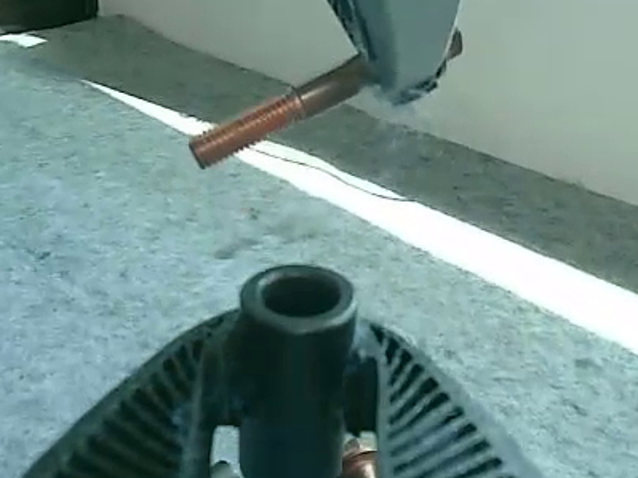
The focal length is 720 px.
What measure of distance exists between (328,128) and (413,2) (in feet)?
1.352

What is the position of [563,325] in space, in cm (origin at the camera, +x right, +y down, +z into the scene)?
(12.2, 4.3, 36.2)

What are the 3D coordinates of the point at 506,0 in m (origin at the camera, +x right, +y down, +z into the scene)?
(0.127, -0.161, 0.478)

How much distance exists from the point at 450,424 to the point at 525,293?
29.9 centimetres

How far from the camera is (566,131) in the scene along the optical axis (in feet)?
1.600

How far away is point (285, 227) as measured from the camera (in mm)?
424

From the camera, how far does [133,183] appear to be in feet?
1.511

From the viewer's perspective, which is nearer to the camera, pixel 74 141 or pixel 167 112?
pixel 74 141

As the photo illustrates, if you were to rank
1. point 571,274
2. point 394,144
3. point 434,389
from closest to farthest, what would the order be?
point 434,389
point 571,274
point 394,144

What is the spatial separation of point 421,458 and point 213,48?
2.064 feet

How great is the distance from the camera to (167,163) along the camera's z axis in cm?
48.6

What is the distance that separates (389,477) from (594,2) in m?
0.427

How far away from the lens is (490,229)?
43.8cm

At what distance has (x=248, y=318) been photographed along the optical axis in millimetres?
110

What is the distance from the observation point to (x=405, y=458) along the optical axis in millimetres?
93

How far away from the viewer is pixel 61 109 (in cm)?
54.9

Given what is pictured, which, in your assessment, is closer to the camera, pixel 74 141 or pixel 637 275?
pixel 637 275
